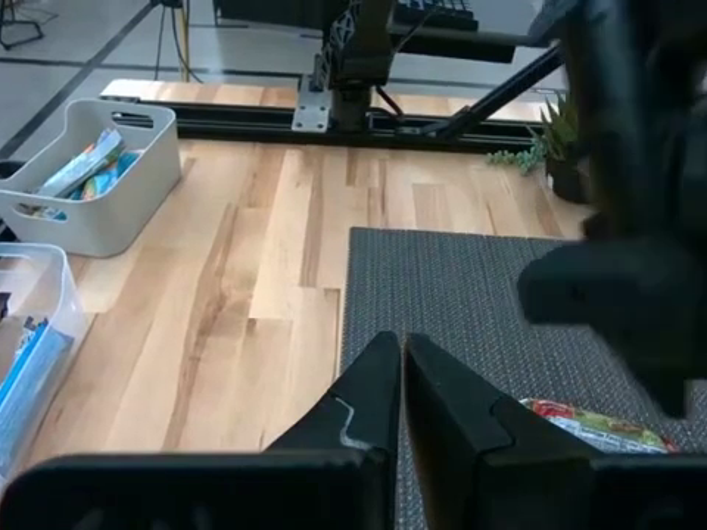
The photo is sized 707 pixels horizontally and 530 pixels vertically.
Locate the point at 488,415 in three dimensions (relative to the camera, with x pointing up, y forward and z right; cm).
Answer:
(-2.1, 6.7, 1.9)

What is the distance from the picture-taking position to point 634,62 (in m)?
0.200

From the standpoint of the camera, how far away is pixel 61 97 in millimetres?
2489

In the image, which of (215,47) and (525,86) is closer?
(525,86)

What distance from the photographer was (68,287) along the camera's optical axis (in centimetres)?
40.5

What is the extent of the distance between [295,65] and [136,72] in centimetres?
91.7

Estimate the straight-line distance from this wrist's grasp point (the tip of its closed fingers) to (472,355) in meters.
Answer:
0.351

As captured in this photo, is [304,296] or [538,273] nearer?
[538,273]

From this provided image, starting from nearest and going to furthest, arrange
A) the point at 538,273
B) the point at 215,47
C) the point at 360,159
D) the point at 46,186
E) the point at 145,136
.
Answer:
the point at 538,273 → the point at 46,186 → the point at 145,136 → the point at 360,159 → the point at 215,47

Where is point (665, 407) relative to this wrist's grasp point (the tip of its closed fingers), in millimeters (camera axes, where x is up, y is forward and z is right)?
(-49, 118, 140)

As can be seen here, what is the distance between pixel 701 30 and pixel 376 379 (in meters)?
0.184

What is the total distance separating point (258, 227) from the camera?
0.557m

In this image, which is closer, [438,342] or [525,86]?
[438,342]

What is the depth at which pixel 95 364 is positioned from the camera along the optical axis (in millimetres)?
416

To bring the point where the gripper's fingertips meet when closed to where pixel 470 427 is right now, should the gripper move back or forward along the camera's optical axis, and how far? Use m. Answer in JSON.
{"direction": "back", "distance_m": 0.046}

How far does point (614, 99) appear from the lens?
20.7 cm

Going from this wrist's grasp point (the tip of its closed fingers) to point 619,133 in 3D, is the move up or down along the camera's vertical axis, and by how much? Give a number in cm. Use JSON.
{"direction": "up", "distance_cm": 7.8}

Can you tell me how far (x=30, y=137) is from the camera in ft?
7.222

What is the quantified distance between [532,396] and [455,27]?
74.1 centimetres

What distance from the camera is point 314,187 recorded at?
2.025ft

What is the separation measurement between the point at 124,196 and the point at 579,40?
439 mm

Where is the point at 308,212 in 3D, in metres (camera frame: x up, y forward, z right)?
(0.063, 0.582, -0.055)

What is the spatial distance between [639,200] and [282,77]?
9.401ft

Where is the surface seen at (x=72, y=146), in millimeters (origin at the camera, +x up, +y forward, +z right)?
(147, 590, -347)

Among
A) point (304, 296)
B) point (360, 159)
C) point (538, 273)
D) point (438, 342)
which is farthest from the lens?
point (360, 159)

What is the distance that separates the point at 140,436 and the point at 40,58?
324.5cm

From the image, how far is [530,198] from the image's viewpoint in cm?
62.3
